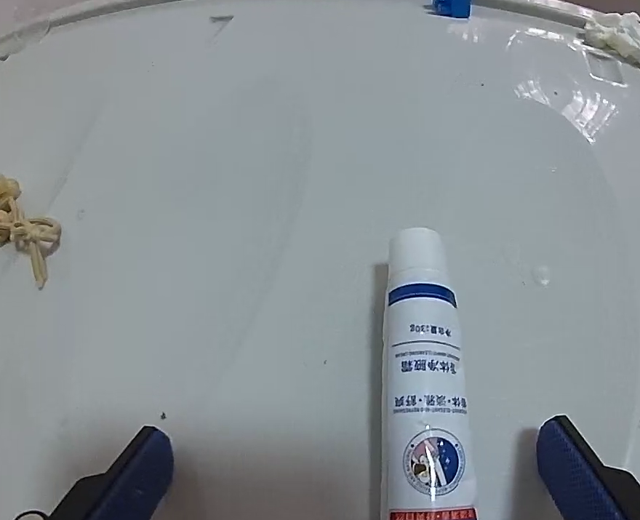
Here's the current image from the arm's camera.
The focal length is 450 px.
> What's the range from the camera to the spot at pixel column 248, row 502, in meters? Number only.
0.101
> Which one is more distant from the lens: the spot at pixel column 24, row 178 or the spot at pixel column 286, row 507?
spot at pixel column 24, row 178
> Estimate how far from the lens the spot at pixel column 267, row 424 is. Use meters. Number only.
0.113
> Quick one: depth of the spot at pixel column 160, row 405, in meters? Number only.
0.118
